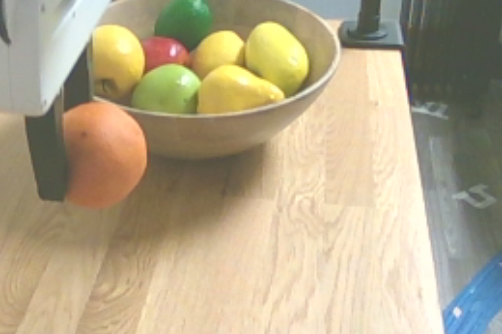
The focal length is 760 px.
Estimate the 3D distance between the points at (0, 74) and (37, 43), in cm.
2.8
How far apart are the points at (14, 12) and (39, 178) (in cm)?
15.9
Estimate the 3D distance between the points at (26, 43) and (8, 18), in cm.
1.7
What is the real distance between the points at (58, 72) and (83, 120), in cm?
12.5
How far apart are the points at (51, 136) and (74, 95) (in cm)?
7.3
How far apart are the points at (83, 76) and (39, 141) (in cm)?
7.4
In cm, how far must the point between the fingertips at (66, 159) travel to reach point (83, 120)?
3.4
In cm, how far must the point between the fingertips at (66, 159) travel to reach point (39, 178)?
3.8
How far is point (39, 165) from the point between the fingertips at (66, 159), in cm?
4.4
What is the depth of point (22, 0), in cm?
41.0
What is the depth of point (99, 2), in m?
0.55
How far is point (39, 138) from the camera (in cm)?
50.7
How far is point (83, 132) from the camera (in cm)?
58.5
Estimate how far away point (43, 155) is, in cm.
51.6
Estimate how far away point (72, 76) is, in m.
0.56
